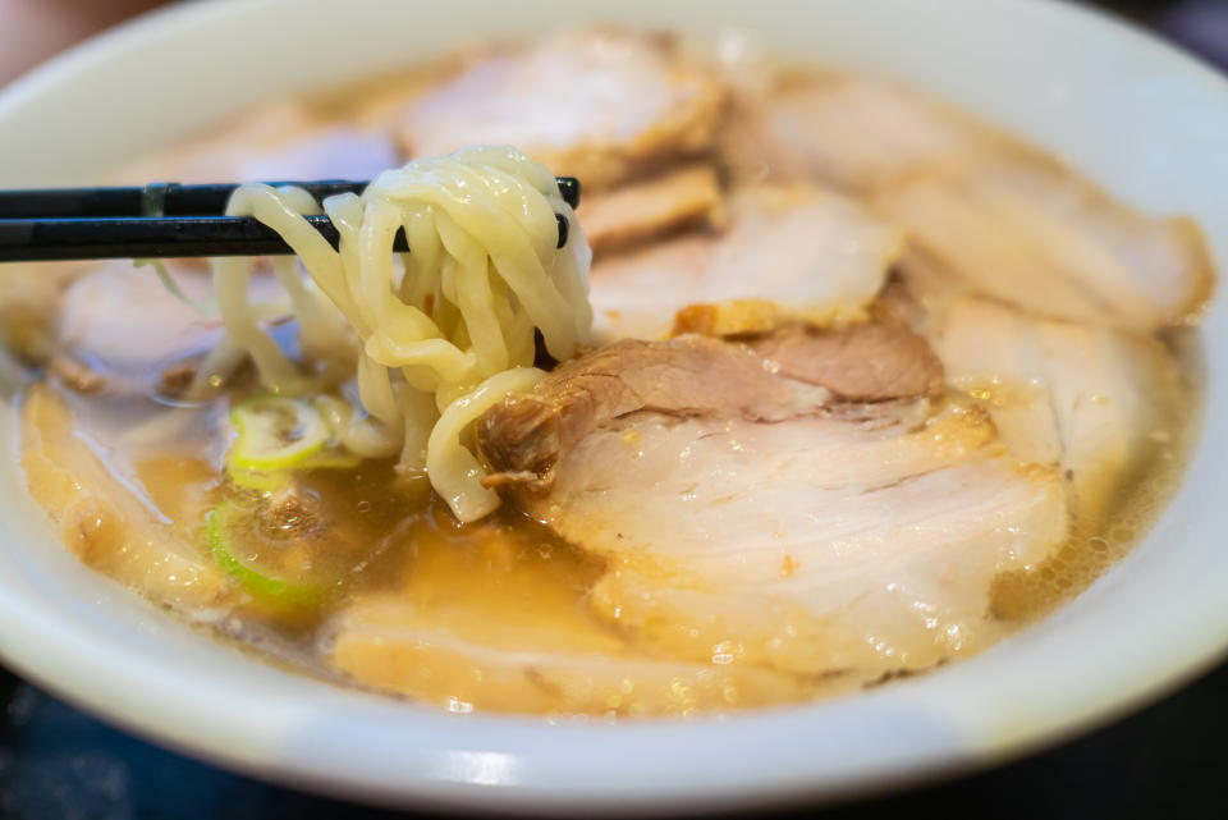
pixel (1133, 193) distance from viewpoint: 24.2 centimeters.
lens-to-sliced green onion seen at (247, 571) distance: 18.4 centimeters.
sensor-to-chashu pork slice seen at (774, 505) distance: 18.4 centimeters.
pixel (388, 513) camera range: 19.3 centimeters.
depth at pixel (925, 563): 17.7 centimeters.
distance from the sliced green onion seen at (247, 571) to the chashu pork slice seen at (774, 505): 7.3 centimeters.
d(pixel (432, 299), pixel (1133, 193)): 13.1 centimeters.
